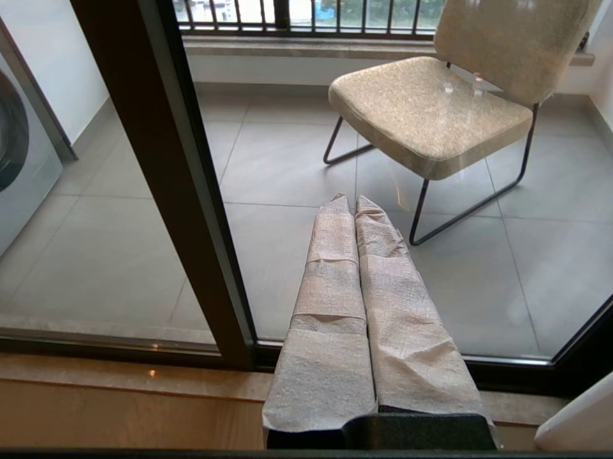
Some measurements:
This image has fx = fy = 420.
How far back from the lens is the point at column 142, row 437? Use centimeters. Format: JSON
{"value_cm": 114.5}

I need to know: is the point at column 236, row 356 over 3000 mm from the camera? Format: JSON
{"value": false}

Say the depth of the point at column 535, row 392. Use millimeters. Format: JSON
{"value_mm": 1158}

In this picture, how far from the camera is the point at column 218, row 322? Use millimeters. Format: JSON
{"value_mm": 1055}

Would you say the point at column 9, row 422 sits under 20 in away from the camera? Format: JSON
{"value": false}

